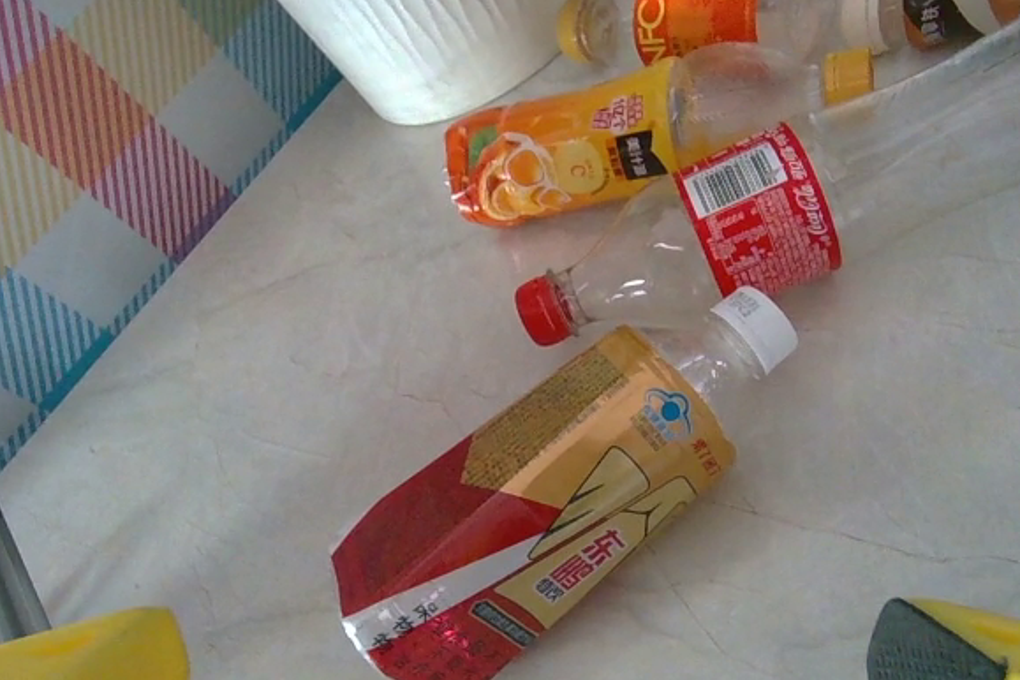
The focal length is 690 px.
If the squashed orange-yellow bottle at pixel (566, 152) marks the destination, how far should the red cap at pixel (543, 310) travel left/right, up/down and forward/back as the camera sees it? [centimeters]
right by 1.2 cm; up by 8.0 cm; forward by 3.7 cm
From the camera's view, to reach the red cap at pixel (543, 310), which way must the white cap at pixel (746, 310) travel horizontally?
left
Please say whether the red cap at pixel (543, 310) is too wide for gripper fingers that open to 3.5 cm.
nope
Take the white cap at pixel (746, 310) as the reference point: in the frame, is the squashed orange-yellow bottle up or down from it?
up
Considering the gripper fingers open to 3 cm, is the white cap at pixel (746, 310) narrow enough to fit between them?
yep
